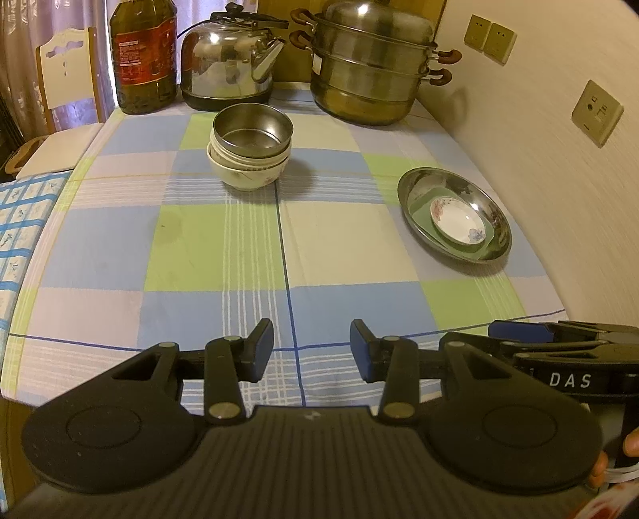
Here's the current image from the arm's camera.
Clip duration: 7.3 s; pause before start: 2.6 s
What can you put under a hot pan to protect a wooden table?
A trivet or heatproof mat

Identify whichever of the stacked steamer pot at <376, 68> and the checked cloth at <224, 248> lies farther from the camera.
stacked steamer pot

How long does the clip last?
The clip lasts 7.3 s.

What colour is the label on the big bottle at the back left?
The label is red.

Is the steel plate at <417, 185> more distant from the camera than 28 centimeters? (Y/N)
Y

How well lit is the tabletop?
Brightly and clearly lit

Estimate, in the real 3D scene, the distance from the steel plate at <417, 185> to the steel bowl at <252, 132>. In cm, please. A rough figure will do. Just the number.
28

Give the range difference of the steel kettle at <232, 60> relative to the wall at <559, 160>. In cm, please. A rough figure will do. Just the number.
13

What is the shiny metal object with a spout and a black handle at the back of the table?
It is a kettle.

